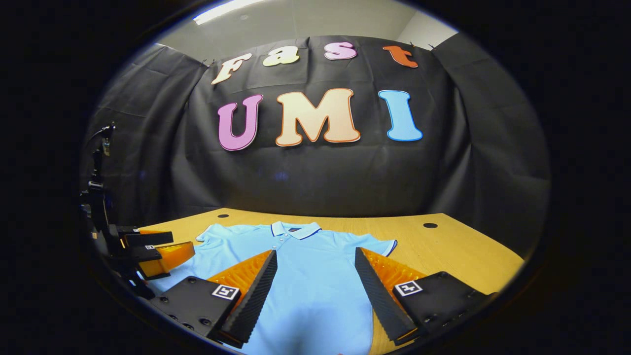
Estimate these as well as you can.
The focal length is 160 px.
what depth is the surface at 273,130 at -> 0.649 meters.
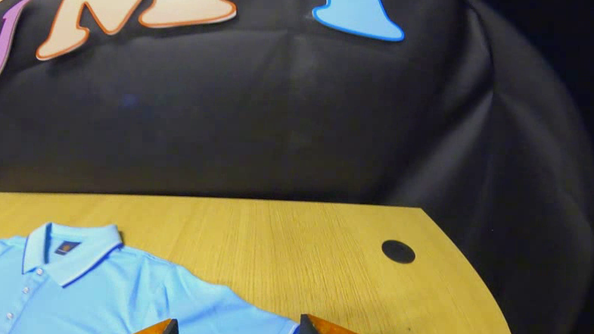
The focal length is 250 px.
what depth is the surface at 135,291 at -> 0.175 meters.
